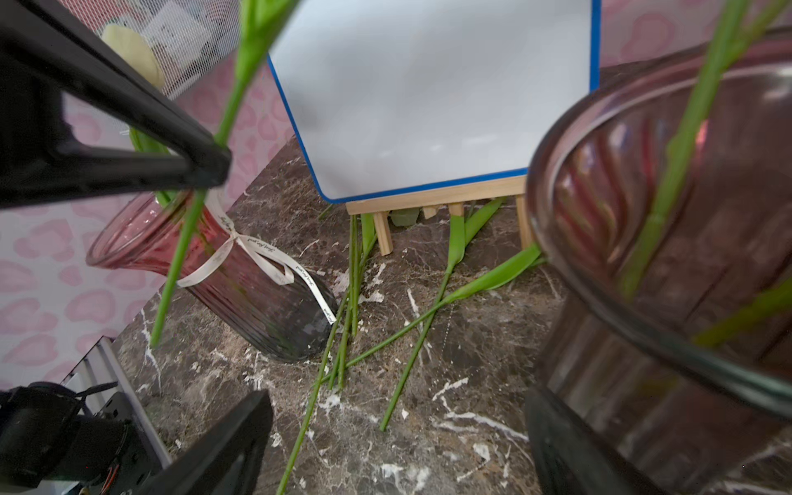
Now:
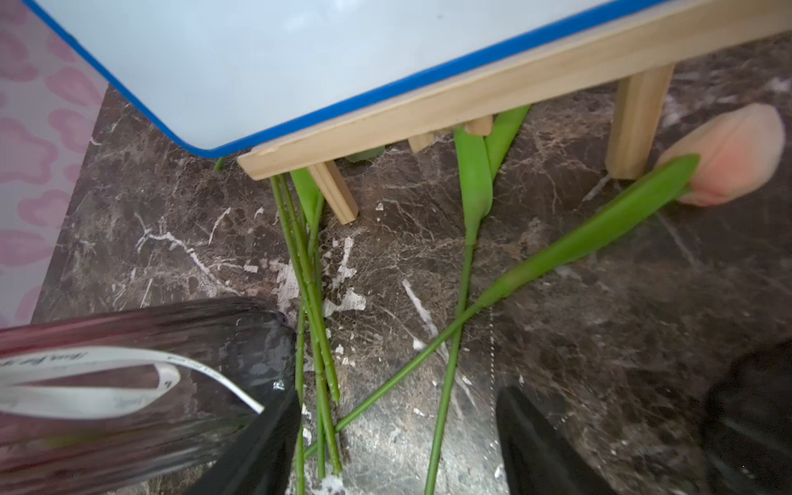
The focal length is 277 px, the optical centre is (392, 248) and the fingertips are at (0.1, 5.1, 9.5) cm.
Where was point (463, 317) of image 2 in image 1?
[433, 308]
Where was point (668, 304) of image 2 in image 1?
[541, 315]
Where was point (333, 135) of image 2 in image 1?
[392, 199]
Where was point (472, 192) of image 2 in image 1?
[453, 247]
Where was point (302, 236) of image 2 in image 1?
[358, 256]
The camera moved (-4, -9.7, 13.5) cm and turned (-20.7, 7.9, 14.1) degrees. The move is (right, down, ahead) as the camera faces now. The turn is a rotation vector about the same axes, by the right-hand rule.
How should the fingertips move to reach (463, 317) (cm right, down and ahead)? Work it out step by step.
In image 1: (433, 308)
Lens distortion: small
Without the rotation = (433, 308) rotated by (20.7, -7.9, -14.1) degrees = (395, 201)
Shift in y = 201 - 317 = -116 px
Pixels from centre = 201 - 248 = -47 px
Depth = (focal length * move down - pixels from centre * move ahead) / shift = (277 * (-9.7) - (-47) * 13.5) / (-116) = (-2686.9 - (-634.5)) / (-116) = -2052.4 / (-116) = 17.7 cm
Right of the camera ≈ 4.5 cm
Down from the camera ≈ 4.1 cm
Offset = (right, down, depth) - fingertips = (4.5, 4.1, 17.7) - (0.1, 5.1, 9.5) = (4.4, -1.0, 8.2) cm
Is that point where the fingertips would close? no
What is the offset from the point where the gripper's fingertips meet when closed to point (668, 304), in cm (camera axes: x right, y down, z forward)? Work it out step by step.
In image 1: (541, 315)
Lens distortion: small
Without the rotation = (541, 315) rotated by (20.7, -7.9, -14.1) degrees = (494, 182)
Shift in x = 494 - 668 = -174 px
Pixels from centre = 494 - 392 = 102 px
Depth = (focal length * move right - pixels from centre * move ahead) / shift = (277 * (-4) - 102 * 13.5) / (-174) = (-1108 - 1377) / (-174) = -2485 / (-174) = 14.3 cm
Right of the camera ≈ 14.3 cm
Down from the camera ≈ 2.7 cm
Offset = (right, down, depth) - fingertips = (14.3, 2.7, 14.3) - (0.1, 5.1, 9.5) = (14.2, -2.4, 4.8) cm
Is that point where the fingertips would close? no
